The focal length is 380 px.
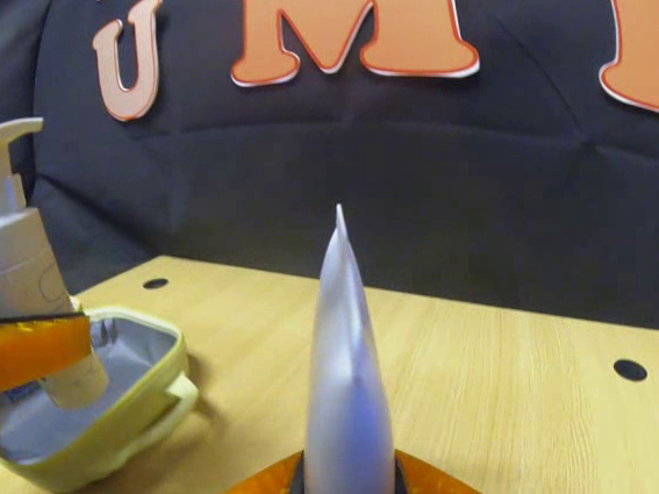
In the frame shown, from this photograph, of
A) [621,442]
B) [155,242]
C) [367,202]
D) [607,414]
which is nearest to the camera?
[621,442]

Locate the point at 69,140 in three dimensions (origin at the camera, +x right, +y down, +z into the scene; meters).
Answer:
(-0.670, -0.341, 0.762)

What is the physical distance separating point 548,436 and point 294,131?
548 millimetres

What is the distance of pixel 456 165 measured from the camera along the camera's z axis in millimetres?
462

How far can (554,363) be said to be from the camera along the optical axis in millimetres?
393

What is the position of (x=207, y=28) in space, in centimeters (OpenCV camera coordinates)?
(-20.4, -42.4, 50.3)

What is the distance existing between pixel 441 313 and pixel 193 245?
1.667 feet

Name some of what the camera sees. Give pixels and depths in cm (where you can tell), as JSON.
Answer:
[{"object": "open suitcase", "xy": [105, 409]}, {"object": "white tube", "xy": [344, 409], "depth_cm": 9.9}, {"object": "wooden table", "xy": [524, 409], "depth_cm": 32.4}]

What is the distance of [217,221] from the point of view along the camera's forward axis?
68.2cm

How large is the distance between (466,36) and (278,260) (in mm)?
514

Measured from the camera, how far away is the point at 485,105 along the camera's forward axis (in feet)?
1.331

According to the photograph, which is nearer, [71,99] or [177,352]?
[177,352]

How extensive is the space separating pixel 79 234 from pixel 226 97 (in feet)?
1.803

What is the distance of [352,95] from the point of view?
0.472m

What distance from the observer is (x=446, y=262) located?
0.541 m

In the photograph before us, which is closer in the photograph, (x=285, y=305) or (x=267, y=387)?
(x=267, y=387)

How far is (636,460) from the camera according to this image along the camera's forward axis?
0.213 meters

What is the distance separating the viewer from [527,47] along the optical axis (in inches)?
13.67
